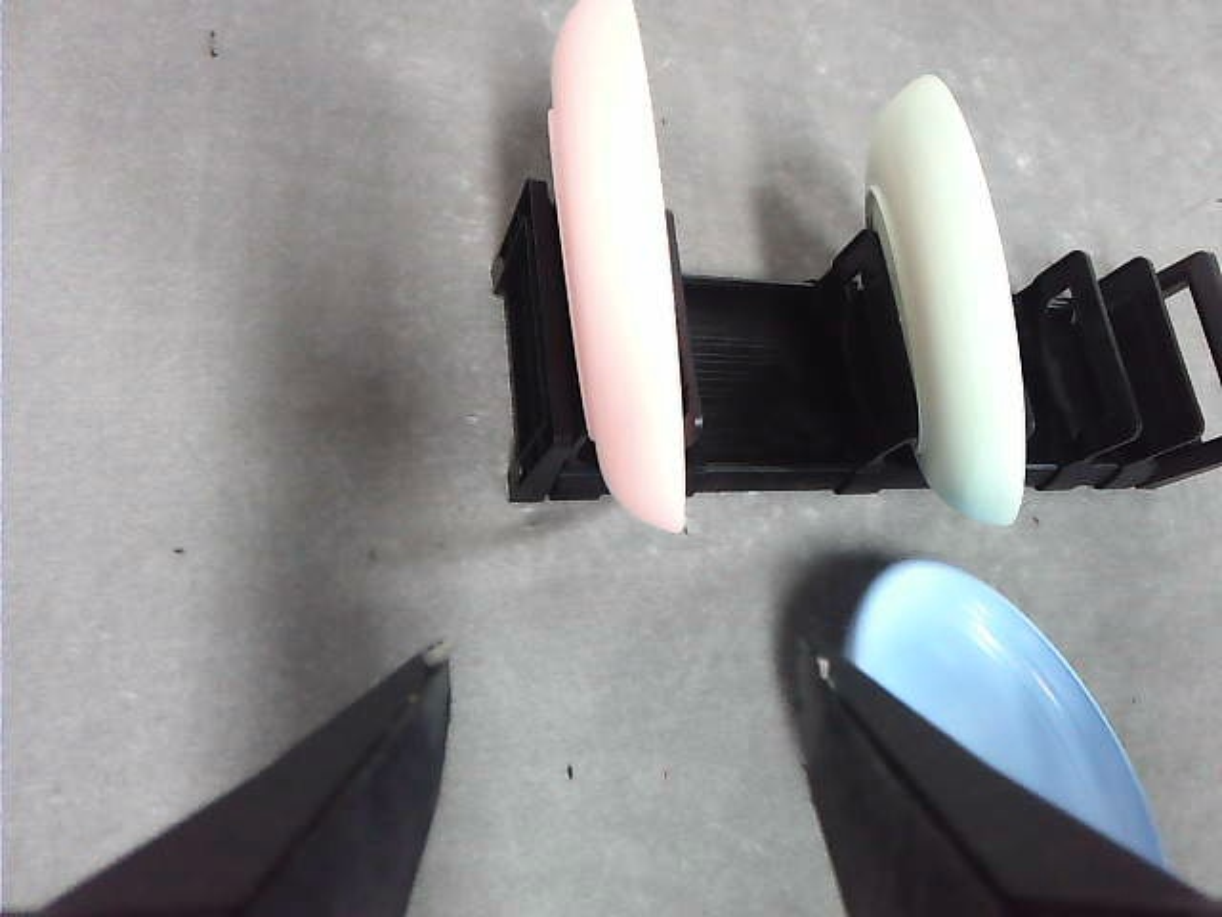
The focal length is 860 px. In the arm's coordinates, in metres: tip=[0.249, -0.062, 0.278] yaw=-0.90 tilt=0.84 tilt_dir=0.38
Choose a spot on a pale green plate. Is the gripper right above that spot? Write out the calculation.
Pale green plate: pixel (944, 287)
Going straight down, the gripper lands at: (433, 798)
Offset right in the picture: about 0.149 m
Offset up in the picture: about 0.163 m
Picture right, in the arm's axes = (cos(yaw), sin(yaw)) = (cos(-0.90), sin(-0.90)) = (0.622, -0.783)
Picture up, in the arm's axes = (-sin(yaw), cos(yaw)) = (0.783, 0.622)
Move = offset right * picture right + offset up * picture up = 0.149 * (0.622, -0.783) + 0.163 * (0.783, 0.622) = (0.220, -0.015) m
Target = tip + move = (0.249, -0.062) + (0.220, -0.015) = (0.469, -0.077) m
Length of the move = sqrt(0.220^2 + (-0.015)^2) = 0.221 m
Lined up (within 0.02 m)? 0.221 >= 0.02, so no
